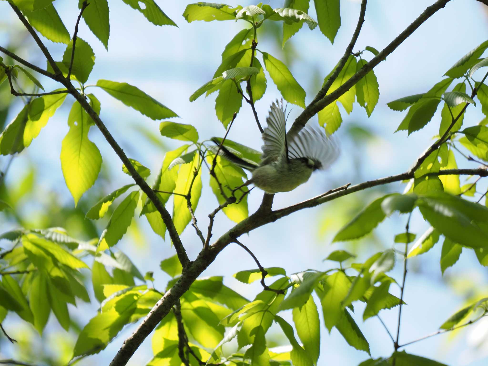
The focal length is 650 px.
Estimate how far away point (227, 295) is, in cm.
53.2
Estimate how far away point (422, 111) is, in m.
0.469
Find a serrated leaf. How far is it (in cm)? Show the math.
Position in the image: (79, 154)
Edge pixels: (77, 101), (77, 203)
Size in pixels = 203 - 101 = 102 px
Physical size ≈ 8.1 cm
Distance from the camera = focal length * physical size / size in pixels = 650 * 8.1 / 102 = 51.6 cm
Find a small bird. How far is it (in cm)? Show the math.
Position in the image: (285, 155)
Edge pixels: (214, 151), (337, 145)
Size in pixels = sqrt((337 - 214)^2 + (151 - 145)^2) = 123 px
Physical size ≈ 10.8 cm
Distance from the camera = focal length * physical size / size in pixels = 650 * 10.8 / 123 = 57.1 cm
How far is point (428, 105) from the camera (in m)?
0.468
